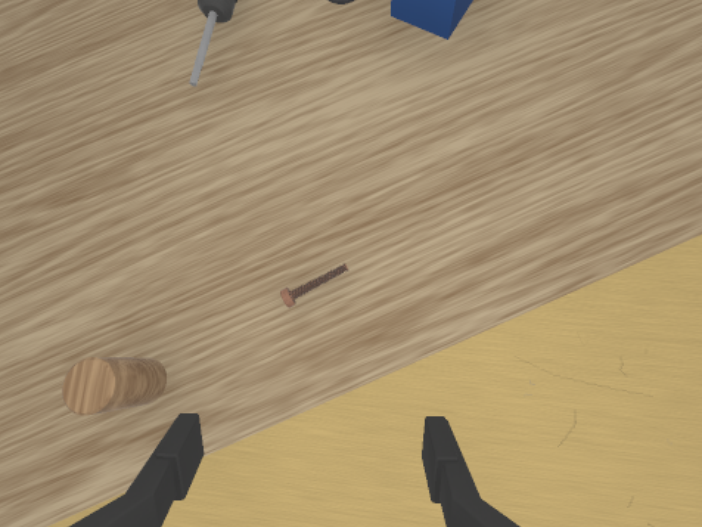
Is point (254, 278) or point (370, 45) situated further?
point (370, 45)

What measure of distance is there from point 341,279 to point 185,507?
0.334 ft

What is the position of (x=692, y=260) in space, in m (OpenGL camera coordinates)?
(0.129, 0.001, -0.153)

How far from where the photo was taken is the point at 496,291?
15.6 centimetres

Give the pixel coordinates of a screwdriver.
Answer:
(217, 9)

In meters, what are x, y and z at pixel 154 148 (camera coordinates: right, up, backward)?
(-0.091, 0.053, -0.185)

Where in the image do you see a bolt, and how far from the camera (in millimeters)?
(310, 285), 158 millimeters

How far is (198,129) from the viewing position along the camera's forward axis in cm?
18.5

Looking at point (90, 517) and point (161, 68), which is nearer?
point (90, 517)

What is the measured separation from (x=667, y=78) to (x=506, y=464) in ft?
0.560

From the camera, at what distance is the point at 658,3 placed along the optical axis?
17.9 cm

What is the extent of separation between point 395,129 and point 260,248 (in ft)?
0.258

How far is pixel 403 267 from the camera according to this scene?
0.162 m

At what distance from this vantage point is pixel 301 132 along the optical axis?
180 mm

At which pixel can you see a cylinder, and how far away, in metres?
(112, 384), 0.128 metres

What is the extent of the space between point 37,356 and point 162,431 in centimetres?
6.4

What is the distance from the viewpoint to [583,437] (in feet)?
0.467

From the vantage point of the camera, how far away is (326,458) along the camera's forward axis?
14.8 centimetres

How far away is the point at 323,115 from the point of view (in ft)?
0.594

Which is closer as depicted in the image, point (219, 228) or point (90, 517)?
point (90, 517)
